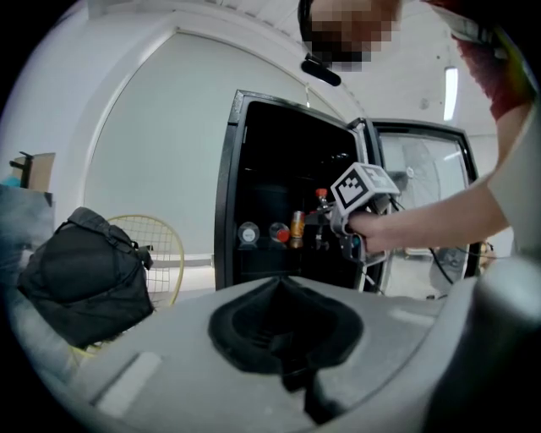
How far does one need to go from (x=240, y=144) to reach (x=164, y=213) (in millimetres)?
675

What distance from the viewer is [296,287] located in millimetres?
87

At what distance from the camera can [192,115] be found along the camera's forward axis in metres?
0.630

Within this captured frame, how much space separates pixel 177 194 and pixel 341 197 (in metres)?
0.803

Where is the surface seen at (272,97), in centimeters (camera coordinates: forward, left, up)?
(24.6, 0.9, 28.8)

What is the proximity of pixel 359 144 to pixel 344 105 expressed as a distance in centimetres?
226.0

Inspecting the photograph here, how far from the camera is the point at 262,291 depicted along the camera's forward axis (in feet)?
0.280

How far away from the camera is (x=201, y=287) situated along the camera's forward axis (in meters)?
0.506

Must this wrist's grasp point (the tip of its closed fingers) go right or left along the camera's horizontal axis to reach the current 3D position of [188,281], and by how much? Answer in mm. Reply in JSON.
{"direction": "left", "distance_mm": 457}

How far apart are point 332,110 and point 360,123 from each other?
2.118 meters

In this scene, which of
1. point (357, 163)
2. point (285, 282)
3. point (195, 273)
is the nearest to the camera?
point (285, 282)

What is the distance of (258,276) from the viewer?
19.38 inches

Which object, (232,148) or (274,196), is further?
(274,196)

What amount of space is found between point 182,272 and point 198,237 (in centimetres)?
42.3

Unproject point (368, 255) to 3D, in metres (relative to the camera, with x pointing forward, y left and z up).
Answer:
(0.188, -0.161, -0.072)

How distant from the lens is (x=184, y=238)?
63.5cm

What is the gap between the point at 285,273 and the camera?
53.6 centimetres

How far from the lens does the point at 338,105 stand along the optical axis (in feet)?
5.186

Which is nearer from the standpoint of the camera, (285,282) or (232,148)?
(285,282)

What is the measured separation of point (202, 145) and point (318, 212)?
83.9cm

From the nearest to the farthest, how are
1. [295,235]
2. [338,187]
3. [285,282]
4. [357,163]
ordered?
1. [285,282]
2. [357,163]
3. [338,187]
4. [295,235]

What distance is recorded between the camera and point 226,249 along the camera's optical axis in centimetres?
20.8

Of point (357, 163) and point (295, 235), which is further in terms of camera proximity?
point (295, 235)

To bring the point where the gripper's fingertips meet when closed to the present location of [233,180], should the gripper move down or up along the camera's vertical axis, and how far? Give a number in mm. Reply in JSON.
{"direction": "up", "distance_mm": 114}

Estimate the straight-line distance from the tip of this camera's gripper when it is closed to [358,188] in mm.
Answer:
158

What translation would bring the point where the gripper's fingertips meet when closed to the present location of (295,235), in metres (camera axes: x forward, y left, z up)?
(0.401, -0.071, -0.033)

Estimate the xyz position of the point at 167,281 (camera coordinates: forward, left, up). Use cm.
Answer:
(47.2, 53.7, -33.1)
